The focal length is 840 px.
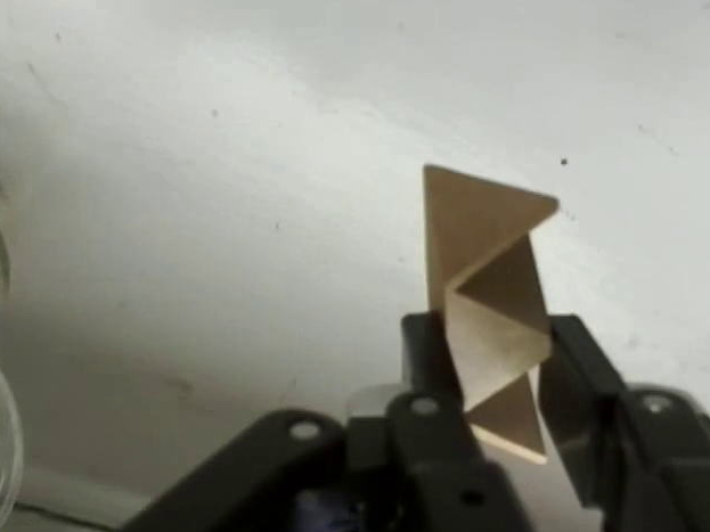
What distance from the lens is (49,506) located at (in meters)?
0.33

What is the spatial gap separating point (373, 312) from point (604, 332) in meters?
0.10

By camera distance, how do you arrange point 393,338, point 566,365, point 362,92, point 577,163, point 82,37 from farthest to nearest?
point 393,338
point 577,163
point 362,92
point 82,37
point 566,365

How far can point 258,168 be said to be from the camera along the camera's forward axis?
27.2 centimetres

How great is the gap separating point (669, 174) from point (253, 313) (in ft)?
0.51

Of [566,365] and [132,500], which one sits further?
[132,500]

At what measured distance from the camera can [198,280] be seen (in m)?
0.29

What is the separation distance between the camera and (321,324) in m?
0.31

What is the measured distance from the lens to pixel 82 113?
25.4 cm

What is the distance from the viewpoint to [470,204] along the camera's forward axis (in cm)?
17.8

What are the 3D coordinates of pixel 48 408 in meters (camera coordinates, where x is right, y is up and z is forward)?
(-0.113, -0.052, 0.307)

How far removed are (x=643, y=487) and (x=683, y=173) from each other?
214mm

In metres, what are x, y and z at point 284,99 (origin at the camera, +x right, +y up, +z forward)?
(-0.022, 0.052, 0.262)

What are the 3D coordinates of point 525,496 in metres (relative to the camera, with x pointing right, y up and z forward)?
(0.075, -0.102, 0.370)

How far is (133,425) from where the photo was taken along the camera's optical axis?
31.6 cm

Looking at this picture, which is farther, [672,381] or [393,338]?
[672,381]

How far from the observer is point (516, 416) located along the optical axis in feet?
0.58

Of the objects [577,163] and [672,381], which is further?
[672,381]

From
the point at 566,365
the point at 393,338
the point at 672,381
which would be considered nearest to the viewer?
the point at 566,365

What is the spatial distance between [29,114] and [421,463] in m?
0.19

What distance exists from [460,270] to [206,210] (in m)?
0.13

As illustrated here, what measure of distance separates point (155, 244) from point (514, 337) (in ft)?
0.51

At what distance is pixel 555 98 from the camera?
27.8 centimetres
